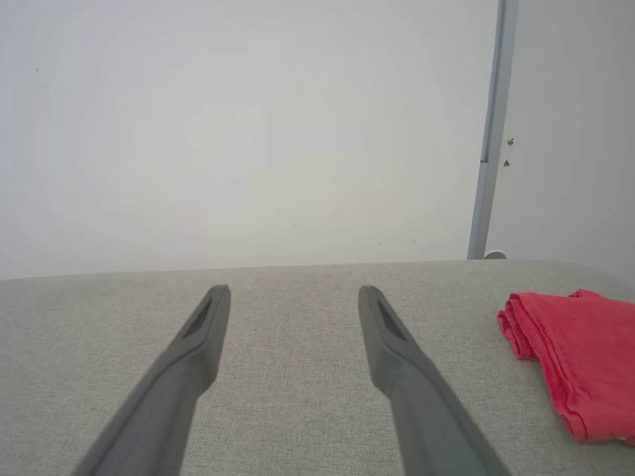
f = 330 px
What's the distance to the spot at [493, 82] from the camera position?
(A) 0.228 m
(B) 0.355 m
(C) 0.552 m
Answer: (C) 0.552 m
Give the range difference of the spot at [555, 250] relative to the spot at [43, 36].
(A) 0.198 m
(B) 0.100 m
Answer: (A) 0.198 m
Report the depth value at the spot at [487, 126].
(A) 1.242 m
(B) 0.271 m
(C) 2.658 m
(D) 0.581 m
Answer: (D) 0.581 m
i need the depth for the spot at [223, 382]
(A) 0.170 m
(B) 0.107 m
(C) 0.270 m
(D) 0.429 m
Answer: (C) 0.270 m
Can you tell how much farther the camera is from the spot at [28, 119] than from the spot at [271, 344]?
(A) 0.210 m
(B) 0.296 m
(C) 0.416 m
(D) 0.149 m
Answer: (A) 0.210 m
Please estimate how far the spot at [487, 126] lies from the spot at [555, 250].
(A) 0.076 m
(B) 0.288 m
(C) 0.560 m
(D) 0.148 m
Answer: (B) 0.288 m
